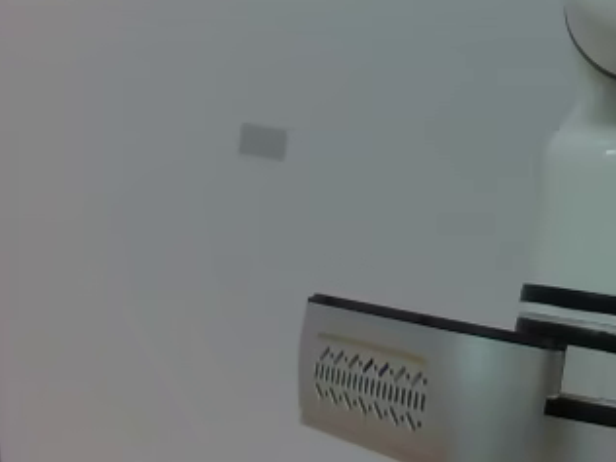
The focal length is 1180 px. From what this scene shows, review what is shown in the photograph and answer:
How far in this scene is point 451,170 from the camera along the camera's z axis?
2.373 feet

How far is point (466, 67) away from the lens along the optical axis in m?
0.710

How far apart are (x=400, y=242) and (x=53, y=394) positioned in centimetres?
25.2

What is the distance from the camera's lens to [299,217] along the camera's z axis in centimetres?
74.6

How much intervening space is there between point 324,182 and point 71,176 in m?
0.164

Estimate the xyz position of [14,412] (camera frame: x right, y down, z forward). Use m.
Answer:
(-0.193, 0.119, 0.803)

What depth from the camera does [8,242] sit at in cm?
78.2

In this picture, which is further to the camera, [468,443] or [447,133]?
[447,133]

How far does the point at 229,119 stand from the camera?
743 millimetres

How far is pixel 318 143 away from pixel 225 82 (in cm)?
7.0

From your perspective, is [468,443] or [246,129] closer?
[468,443]

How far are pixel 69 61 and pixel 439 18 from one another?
0.771 ft

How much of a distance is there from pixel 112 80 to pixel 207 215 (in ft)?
0.341

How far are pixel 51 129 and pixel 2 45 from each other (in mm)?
61

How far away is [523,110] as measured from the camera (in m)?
0.709

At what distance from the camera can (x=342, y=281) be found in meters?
0.748

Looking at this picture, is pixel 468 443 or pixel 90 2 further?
pixel 90 2

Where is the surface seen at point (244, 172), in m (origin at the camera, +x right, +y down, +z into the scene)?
(-0.040, -0.037, 0.747)

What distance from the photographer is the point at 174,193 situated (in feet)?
2.487

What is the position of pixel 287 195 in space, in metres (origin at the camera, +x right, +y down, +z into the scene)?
(-0.013, -0.022, 0.745)

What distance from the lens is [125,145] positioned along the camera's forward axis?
2.485 ft

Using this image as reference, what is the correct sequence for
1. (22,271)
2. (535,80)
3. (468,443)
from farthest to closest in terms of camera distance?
(22,271)
(535,80)
(468,443)

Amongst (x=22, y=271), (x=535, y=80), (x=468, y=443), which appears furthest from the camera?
(x=22, y=271)
